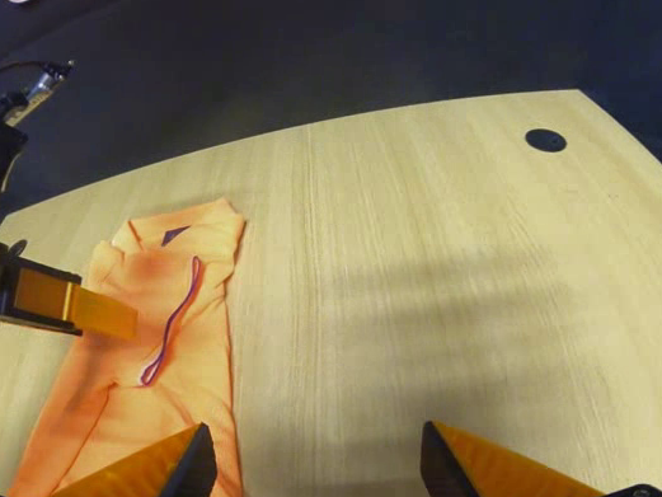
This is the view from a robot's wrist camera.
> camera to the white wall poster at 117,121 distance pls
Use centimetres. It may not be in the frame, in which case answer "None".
None
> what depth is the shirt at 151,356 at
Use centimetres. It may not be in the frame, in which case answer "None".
31.6 cm
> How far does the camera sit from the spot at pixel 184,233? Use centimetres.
43.7 cm
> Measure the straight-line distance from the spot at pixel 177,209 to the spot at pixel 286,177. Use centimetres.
15.3 cm
